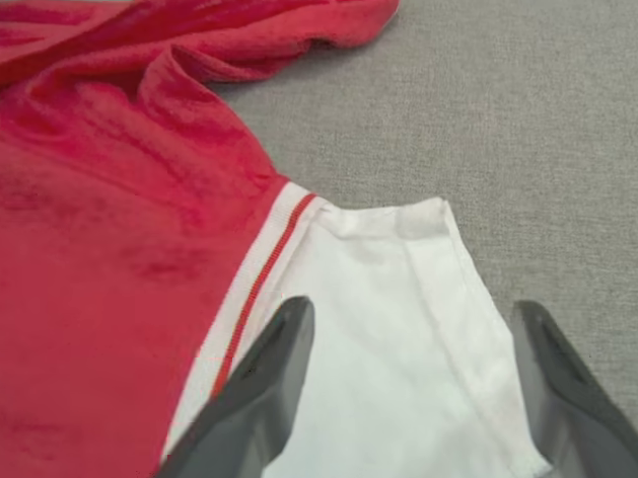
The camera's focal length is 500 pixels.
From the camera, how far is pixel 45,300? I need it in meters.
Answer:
0.176 meters
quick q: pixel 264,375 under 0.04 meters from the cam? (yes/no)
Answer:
No
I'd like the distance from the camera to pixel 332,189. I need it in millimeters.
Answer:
198 millimeters
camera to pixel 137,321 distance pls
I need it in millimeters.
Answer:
169 millimeters
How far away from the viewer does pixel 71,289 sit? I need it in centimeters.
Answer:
17.7 centimeters
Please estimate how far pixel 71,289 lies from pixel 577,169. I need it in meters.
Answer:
0.196 meters
